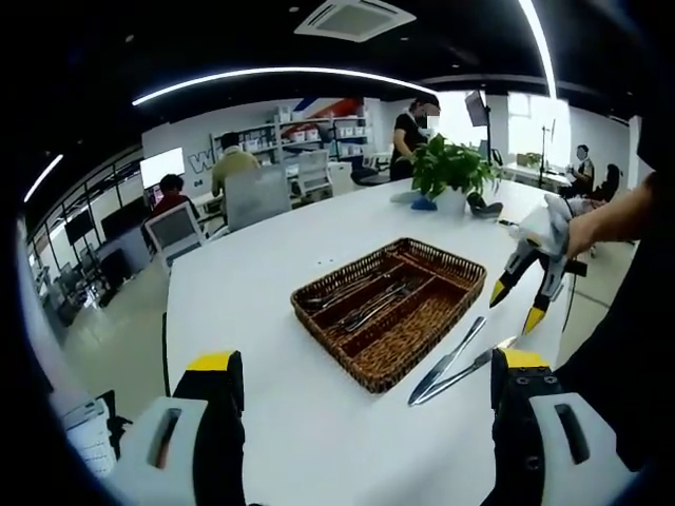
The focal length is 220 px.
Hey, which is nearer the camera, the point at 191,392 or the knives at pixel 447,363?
The point at 191,392.

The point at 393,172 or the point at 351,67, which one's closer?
The point at 393,172.

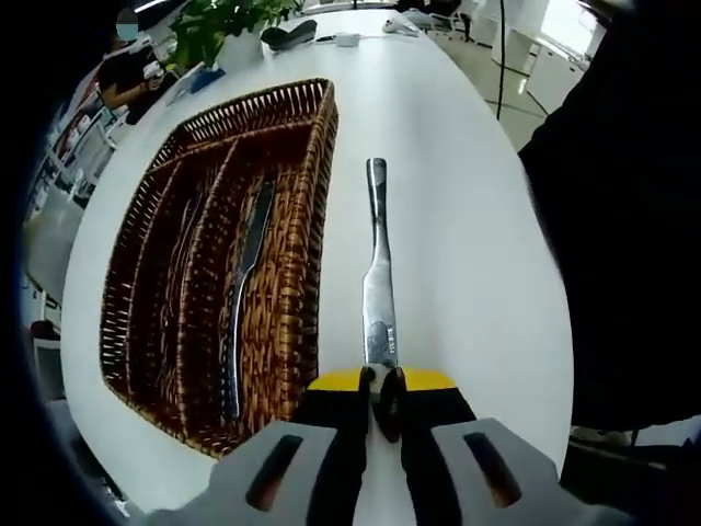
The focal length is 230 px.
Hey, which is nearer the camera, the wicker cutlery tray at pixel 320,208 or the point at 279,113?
The wicker cutlery tray at pixel 320,208.

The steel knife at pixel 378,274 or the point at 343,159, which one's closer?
The steel knife at pixel 378,274.

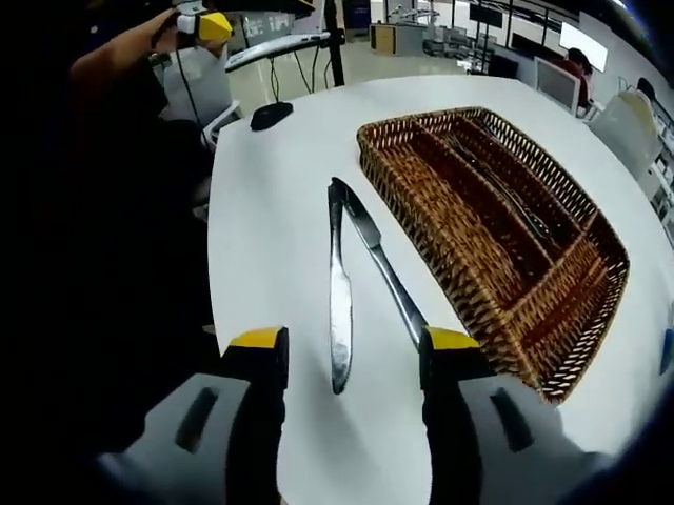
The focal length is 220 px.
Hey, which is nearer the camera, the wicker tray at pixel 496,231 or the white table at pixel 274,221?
The wicker tray.

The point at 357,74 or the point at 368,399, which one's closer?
The point at 368,399.

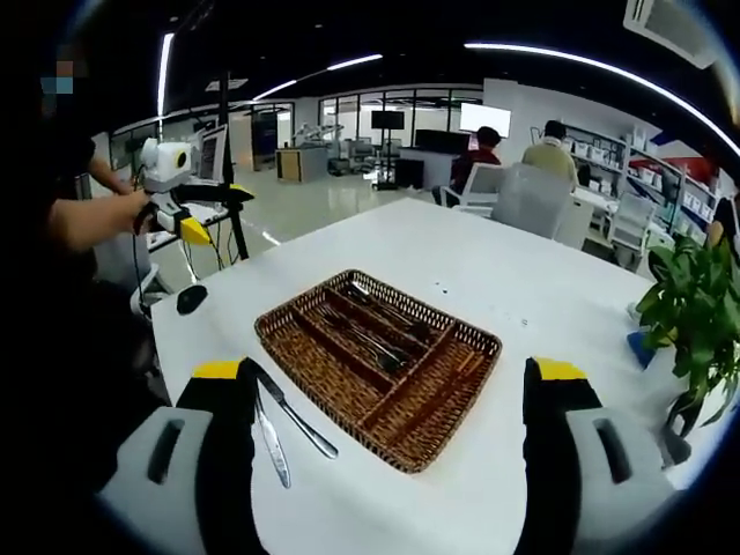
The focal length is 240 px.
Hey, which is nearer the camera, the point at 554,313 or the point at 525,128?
The point at 554,313.

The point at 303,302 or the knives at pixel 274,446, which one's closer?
The knives at pixel 274,446.

